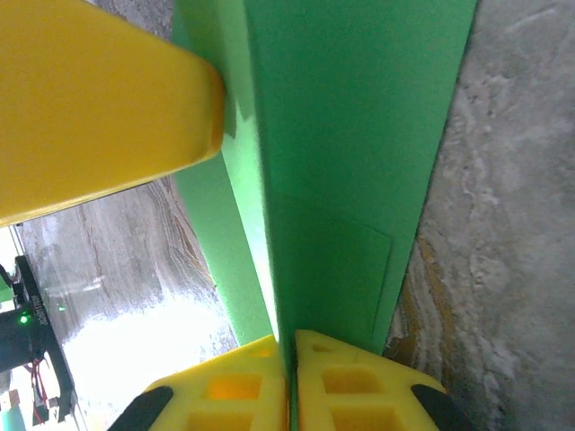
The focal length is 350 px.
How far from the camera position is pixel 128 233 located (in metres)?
0.179

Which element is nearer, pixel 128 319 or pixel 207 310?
pixel 207 310

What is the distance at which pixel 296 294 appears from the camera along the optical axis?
3.64 inches

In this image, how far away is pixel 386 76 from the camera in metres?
0.072

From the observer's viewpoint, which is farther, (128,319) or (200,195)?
(128,319)

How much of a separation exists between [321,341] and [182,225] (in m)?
0.078

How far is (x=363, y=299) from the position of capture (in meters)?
0.083

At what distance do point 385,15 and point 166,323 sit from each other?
0.148 m

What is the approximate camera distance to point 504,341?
0.201 feet

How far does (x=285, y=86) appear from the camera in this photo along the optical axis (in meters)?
0.085

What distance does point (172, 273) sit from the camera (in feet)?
0.489

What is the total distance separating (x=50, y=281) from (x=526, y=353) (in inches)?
15.39

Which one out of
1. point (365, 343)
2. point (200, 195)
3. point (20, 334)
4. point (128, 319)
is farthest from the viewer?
point (20, 334)

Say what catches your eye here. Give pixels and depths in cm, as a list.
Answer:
- paper (359, 162): 7.9 cm

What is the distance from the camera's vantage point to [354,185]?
0.080 metres

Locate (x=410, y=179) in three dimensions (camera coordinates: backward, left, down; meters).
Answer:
(-0.072, -0.025, -0.008)

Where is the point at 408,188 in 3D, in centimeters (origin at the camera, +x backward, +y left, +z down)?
(-7.2, -2.5, -0.6)

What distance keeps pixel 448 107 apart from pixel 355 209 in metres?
0.029
